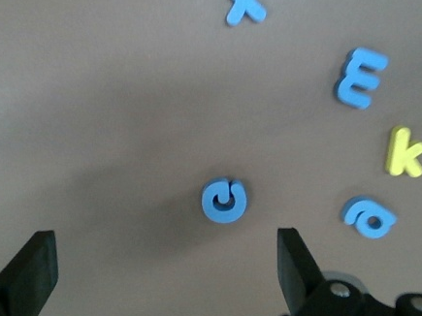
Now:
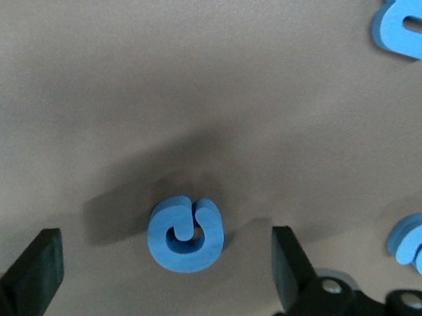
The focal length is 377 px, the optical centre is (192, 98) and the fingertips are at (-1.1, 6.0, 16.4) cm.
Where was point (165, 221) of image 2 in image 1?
[213, 191]
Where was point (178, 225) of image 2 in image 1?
[220, 194]
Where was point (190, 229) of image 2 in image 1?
[227, 197]
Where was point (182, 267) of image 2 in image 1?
[221, 219]
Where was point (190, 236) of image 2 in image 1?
[227, 201]
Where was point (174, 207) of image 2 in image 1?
[218, 183]
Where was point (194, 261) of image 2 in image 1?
[228, 215]
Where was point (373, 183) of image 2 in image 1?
[333, 177]
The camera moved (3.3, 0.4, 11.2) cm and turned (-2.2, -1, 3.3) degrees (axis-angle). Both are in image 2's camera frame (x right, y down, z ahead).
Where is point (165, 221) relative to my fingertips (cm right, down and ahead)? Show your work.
In image 1: (213, 191)
Lens distortion: small
Corrected for the turn = (213, 191) rotated by (2.2, 1, -3.3) degrees = (224, 174)
Disparity in x = 224 - 165 = 59 px
Pixels from centre = 224 - 192 = 32 px
Depth = (focal length × move right - pixels from centre × move ahead) / disparity = (377 × 3.3 - 32 × 11.2) / 59 = (1244.1 - 358.4) / 59 = 885.7 / 59 = 15.0 cm
Right of the camera = (x - centre x) × depth / focal length = (165 - 192) × 15.0 / 377 = -1.1 cm
Down from the camera = (y - centre y) × depth / focal length = (221 - 98) × 15.0 / 377 = 4.9 cm
Offset = (right, down, depth) - fingertips = (-1.1, 4.9, 15.0) - (-1.1, 6.0, 16.4) = (0.0, -1.1, -1.4) cm
Is that point where the fingertips would close? maybe
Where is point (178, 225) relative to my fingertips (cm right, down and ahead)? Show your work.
In image 1: (220, 194)
Lens distortion: small
Corrected for the turn = (220, 194) rotated by (2.2, 1, -3.3) degrees = (231, 177)
Disparity in x = 231 - 178 = 53 px
Pixels from centre = 231 - 192 = 39 px
Depth = (focal length × move right - pixels from centre × move ahead) / disparity = (377 × 3.3 - 39 × 11.2) / 53 = (1244.1 - 436.8) / 53 = 807.3 / 53 = 15.2 cm
Right of the camera = (x - centre x) × depth / focal length = (178 - 192) × 15.2 / 377 = -0.6 cm
Down from the camera = (y - centre y) × depth / focal length = (225 - 98) × 15.2 / 377 = 5.1 cm
Offset = (right, down, depth) - fingertips = (-0.6, 5.1, 15.2) - (-1.1, 6.0, 16.4) = (0.5, -0.9, -1.2) cm
Is that point where the fingertips would close? yes
